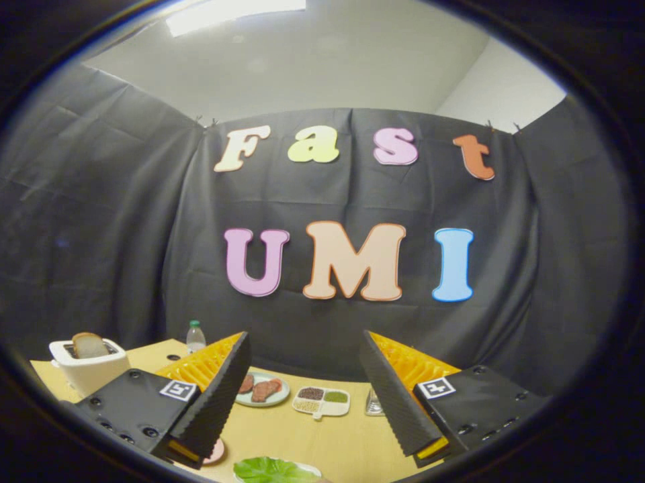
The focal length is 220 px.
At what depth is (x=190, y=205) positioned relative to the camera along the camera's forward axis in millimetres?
991

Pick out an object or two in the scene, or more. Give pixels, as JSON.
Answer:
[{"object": "toaster", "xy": [89, 365]}, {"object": "worktop", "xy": [306, 436]}]

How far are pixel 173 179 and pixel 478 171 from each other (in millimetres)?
1545

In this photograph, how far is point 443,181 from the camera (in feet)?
2.547

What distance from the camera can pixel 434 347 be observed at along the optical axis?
0.643m

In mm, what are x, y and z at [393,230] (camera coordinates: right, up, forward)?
(257, 47, 769)

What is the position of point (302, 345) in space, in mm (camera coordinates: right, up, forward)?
(-71, -455, 749)

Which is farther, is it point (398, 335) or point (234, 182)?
point (234, 182)

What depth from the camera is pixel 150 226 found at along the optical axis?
0.835m

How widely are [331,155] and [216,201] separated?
0.605 metres

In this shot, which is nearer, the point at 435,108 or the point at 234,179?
the point at 234,179

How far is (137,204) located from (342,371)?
1.255m

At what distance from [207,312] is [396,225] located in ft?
2.966

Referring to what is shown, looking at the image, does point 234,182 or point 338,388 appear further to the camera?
point 234,182

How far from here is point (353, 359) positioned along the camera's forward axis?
701 mm

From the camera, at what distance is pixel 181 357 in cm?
60.1

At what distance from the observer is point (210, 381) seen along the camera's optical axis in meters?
0.070

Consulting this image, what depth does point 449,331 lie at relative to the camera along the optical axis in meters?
0.645
